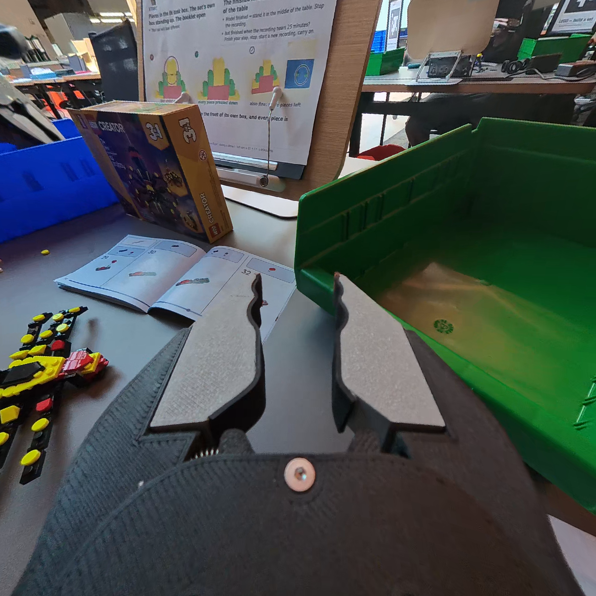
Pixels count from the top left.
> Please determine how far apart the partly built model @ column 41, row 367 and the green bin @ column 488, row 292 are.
about 375 millimeters
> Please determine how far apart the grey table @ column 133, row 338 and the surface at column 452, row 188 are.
about 384 millimeters
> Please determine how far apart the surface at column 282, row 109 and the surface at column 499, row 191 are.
about 270 millimeters
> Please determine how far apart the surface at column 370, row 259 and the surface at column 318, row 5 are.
about 238 millimeters
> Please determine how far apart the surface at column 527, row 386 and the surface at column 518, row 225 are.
about 229 millimeters
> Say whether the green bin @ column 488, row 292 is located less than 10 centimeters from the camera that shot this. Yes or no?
no
